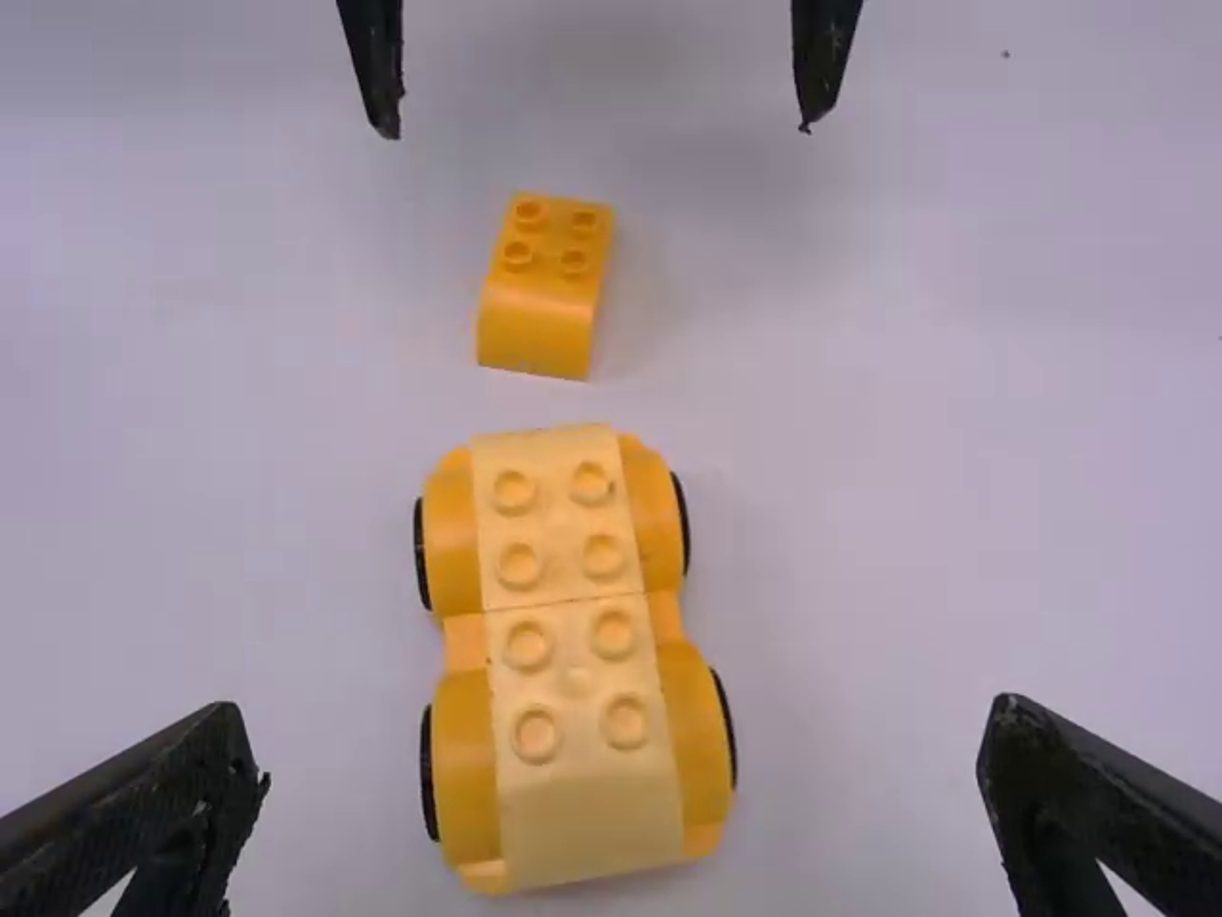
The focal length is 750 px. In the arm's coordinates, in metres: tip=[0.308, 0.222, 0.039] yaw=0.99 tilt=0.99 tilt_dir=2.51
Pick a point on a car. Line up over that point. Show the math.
Car: pixel (573, 658)
Spot straight below the gripper: (599, 791)
Gap right in the picture ~ -0.005 m
Gap up in the picture ~ 0.023 m
Picture right, in the arm's axes = (cos(yaw), sin(yaw)) = (cos(0.99), sin(0.99)) = (0.549, 0.836)
Picture up, in the arm's axes = (-sin(yaw), cos(yaw)) = (-0.836, 0.549)
Move = gap right * picture right + gap up * picture up = -0.005 * (0.549, 0.836) + 0.023 * (-0.836, 0.549) = (-0.022, 0.008) m
Goal = tip + move = (0.308, 0.222) + (-0.022, 0.008) = (0.286, 0.230) m
Length of the move = sqrt((-0.022)**2 + 0.008**2) = 0.023 m
Already lined up (within 0.02 m)? 0.023 >= 0.02, so no
